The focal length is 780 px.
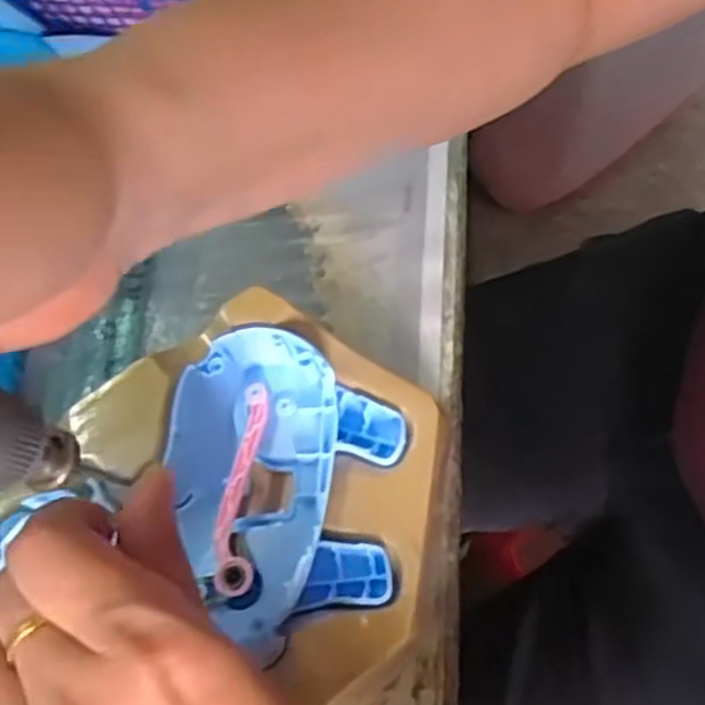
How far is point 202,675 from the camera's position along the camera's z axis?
199 mm

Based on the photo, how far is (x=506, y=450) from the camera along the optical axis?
0.496 metres

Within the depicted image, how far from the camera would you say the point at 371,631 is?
10.94 inches

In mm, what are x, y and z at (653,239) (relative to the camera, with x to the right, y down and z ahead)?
(202, -76, 497)

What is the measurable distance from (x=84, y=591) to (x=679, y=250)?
1.360 feet

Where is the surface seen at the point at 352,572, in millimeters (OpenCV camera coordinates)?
(2, 81, 297)

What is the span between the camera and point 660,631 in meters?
0.420

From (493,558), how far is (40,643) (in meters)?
0.396

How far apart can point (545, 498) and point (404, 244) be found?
204 millimetres

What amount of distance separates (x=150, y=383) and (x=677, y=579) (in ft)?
1.033

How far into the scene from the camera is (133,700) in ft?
0.624

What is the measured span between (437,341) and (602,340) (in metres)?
0.169

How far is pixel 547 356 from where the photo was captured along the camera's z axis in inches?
19.32

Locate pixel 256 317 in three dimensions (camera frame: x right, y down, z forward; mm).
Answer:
(-37, -15, 316)

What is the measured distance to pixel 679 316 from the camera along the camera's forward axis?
1.519 feet

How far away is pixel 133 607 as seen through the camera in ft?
0.650

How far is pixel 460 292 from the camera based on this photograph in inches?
14.47
